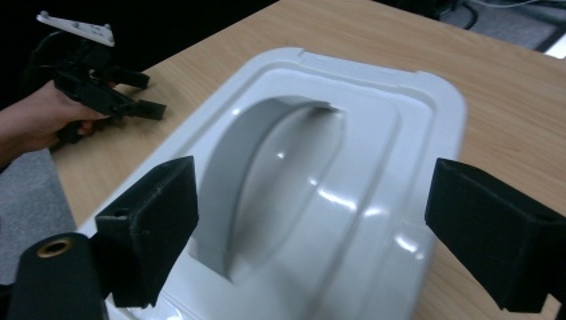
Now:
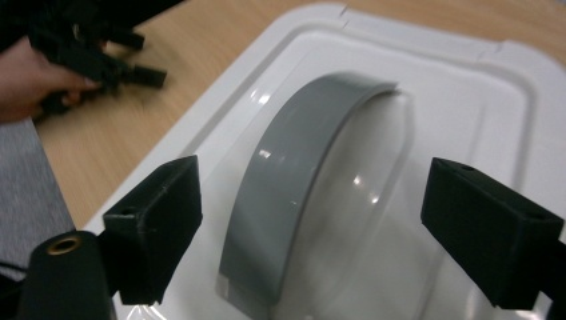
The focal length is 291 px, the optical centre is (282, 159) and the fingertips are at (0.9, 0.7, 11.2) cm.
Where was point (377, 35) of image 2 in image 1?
[326, 68]
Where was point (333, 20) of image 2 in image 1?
[293, 59]
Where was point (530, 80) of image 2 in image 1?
[434, 99]
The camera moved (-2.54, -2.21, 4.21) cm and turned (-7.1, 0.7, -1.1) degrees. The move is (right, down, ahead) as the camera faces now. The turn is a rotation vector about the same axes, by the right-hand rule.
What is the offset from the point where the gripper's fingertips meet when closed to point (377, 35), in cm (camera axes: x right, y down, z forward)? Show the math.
Match in image 1: (326, 68)
Lens distortion: small
With the camera's turn undone = (326, 68) rotated by (7.1, -0.7, 1.1) degrees = (327, 28)
Disparity in x = 327 − 377 = -50 px
Pixels from centre = 327 − 282 = 45 px
Depth = (focal length × move right − pixels from centre × move ahead) ÷ disparity = (291 × (-2.54) − 45 × 4.21) ÷ (-50) = (-739.14 − 189.45) ÷ (-50) = -928.59 ÷ (-50) = 18.6 cm
Right of the camera = (x − centre x) × depth ÷ focal length = (377 − 282) × 18.6 ÷ 291 = 6.1 cm
Down from the camera = (y − centre y) × depth ÷ focal length = (35 − 159) × 18.6 ÷ 291 = -7.9 cm
Offset = (right, down, depth) − fingertips = (6.1, -7.9, 18.6) − (0.9, 0.7, 11.2) = (5.2, -8.6, 7.4) cm
Would closing now pinch that exact spot? no
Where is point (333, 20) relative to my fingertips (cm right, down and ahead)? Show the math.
Match in image 1: (293, 59)
Lens distortion: small
With the camera's turn undone = (293, 59) rotated by (7.1, -0.7, 1.1) degrees = (292, 17)
Disparity in x = 292 − 333 = -41 px
Pixels from centre = 292 − 282 = 10 px
Depth = (focal length × move right − pixels from centre × move ahead) ÷ disparity = (291 × (-2.54) − 10 × 4.21) ÷ (-41) = (-739.14 − 42.1) ÷ (-41) = -781.24 ÷ (-41) = 19.1 cm
Right of the camera = (x − centre x) × depth ÷ focal length = (333 − 282) × 19.1 ÷ 291 = 3.3 cm
Down from the camera = (y − centre y) × depth ÷ focal length = (20 − 159) × 19.1 ÷ 291 = -9.1 cm
Offset = (right, down, depth) − fingertips = (3.3, -9.1, 19.1) − (0.9, 0.7, 11.2) = (2.4, -9.8, 7.9) cm
Would closing now pinch that exact spot? no
